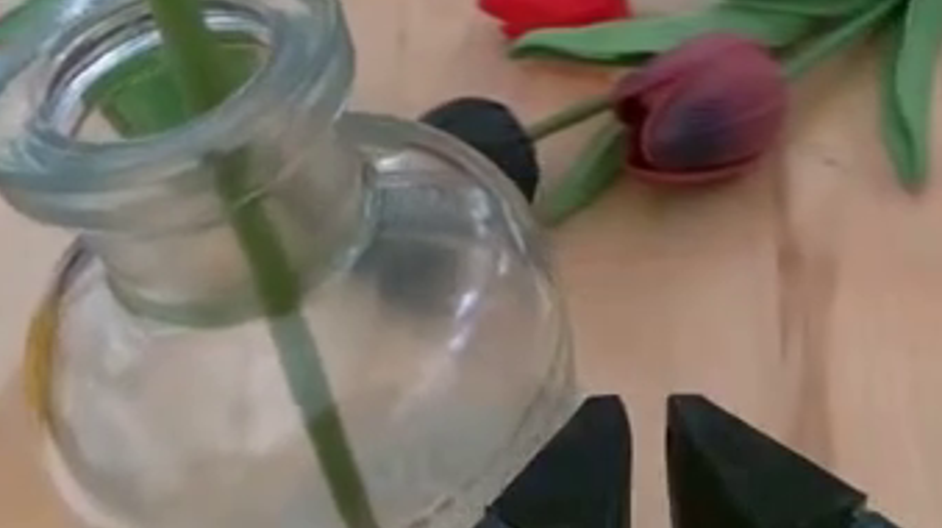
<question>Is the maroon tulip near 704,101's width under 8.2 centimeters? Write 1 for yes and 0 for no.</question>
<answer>1</answer>
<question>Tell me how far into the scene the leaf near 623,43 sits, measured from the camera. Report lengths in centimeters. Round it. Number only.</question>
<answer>24</answer>
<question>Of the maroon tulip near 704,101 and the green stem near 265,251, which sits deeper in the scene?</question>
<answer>maroon tulip</answer>
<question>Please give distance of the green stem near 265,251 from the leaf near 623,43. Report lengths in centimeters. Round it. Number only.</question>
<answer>18</answer>
